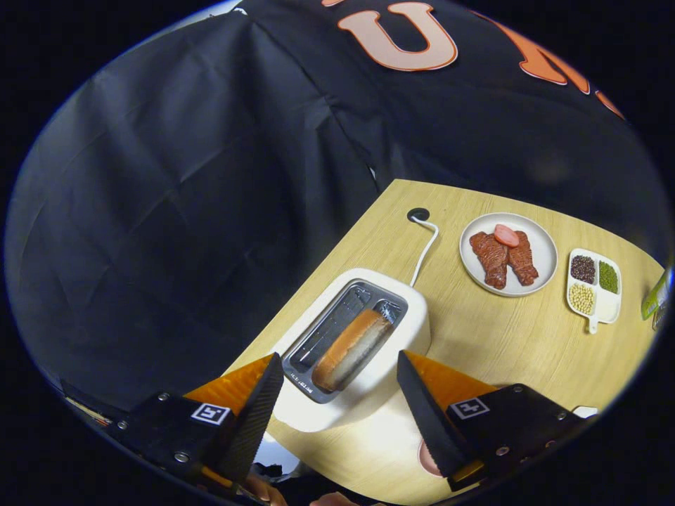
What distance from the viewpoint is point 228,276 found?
29.94 inches

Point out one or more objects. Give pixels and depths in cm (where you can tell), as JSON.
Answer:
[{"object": "white toaster", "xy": [367, 351], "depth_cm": 18.6}, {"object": "wooden table", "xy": [515, 337], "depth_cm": 26.6}, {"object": "white plate", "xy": [543, 242]}]

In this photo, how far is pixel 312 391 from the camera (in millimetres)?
190

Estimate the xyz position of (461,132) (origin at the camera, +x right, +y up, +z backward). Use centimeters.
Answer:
(37.5, 42.7, -53.7)

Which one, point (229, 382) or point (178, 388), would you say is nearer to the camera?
point (229, 382)

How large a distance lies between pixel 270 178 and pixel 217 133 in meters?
0.282

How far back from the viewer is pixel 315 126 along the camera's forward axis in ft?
2.524

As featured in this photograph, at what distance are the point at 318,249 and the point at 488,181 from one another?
2.466 ft

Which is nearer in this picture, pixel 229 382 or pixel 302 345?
pixel 229 382

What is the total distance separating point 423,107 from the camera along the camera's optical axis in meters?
0.553

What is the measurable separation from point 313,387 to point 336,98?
1008 mm

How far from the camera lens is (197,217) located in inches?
25.05

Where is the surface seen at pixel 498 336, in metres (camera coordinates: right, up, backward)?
(0.260, -0.151, -0.283)

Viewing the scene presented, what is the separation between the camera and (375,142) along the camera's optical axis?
834mm

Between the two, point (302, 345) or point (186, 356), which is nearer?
point (302, 345)

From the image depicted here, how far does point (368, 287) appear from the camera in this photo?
0.261 m

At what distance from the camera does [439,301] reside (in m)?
0.378

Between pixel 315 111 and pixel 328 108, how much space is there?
56 millimetres
